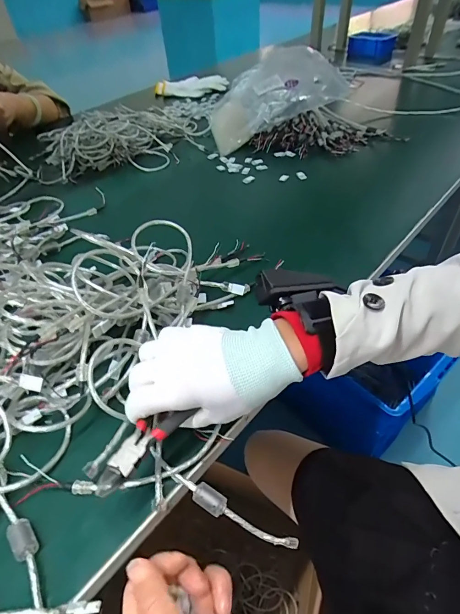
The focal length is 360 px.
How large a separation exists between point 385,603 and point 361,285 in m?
0.367

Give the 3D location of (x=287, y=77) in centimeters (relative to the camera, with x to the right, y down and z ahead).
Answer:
(12.5, -50.2, 78.1)

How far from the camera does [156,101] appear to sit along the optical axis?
1.121 meters

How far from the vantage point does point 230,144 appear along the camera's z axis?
74.3cm

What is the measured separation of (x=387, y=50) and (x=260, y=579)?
4.915 ft

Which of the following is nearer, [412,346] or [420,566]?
[412,346]

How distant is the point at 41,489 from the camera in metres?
0.296

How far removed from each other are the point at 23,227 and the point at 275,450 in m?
0.539

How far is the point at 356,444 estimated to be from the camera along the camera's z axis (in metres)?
0.896

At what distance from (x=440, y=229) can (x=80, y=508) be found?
142.2 centimetres

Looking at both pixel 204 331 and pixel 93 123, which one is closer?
pixel 204 331

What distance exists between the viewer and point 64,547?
27.4 cm

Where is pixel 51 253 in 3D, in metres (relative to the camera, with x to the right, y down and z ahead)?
(-0.270, -0.080, 0.536)

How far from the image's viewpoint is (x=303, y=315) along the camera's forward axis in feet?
0.933

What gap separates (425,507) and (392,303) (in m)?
0.297

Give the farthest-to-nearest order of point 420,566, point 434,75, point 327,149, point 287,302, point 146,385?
point 434,75 → point 327,149 → point 420,566 → point 287,302 → point 146,385

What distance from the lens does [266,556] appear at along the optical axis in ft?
2.848

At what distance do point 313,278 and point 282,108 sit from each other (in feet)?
1.866

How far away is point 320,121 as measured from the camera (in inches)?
29.76

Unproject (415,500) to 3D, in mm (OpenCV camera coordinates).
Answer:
(226, 235, 433)

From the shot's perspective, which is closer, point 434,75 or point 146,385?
point 146,385

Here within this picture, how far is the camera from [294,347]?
278 millimetres

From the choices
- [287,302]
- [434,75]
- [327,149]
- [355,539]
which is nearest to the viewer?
[287,302]
